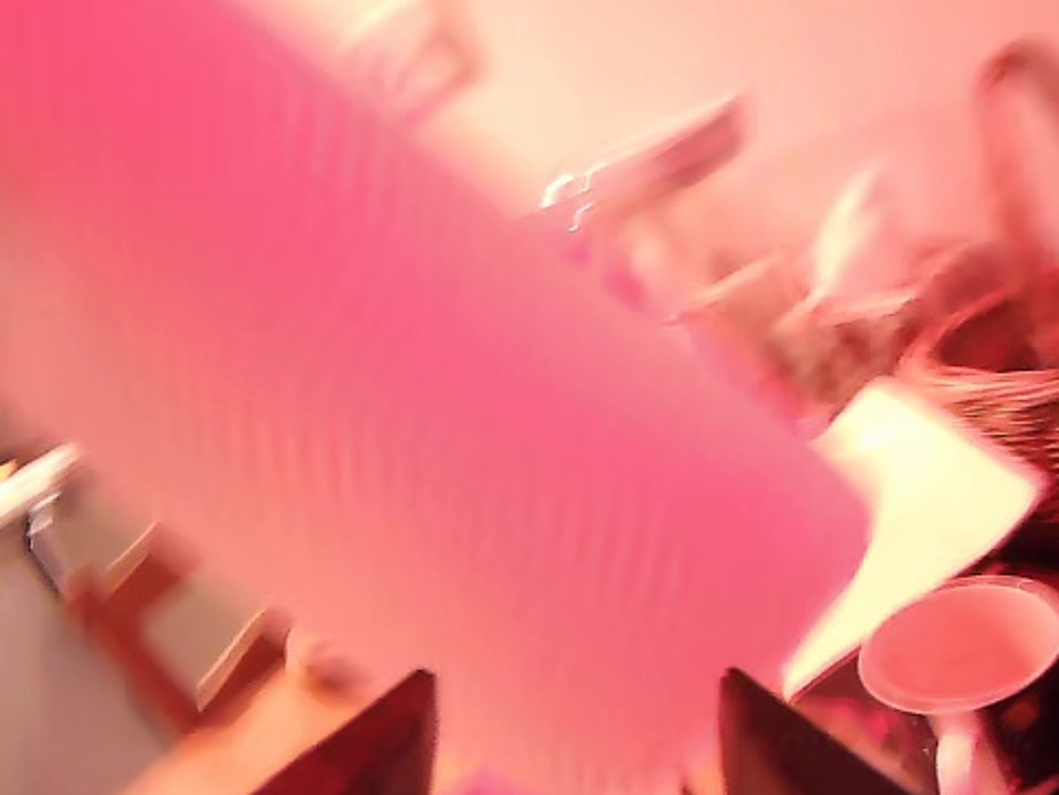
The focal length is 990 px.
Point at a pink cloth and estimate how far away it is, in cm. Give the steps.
Position in the image: (187, 255)
Edges: (159, 519), (434, 163)
Size in pixels = √((434 - 159)² + (519 - 163)²) = 450 px
Real size ≈ 8.6 cm
Distance from the camera = focal length · real size / size in pixels = 990 · 8.6 / 450 = 18.9 cm
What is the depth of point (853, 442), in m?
0.585
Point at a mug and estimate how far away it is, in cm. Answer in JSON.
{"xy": [974, 657], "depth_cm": 43.3}
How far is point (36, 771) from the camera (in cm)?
164.6
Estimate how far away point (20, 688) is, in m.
1.641
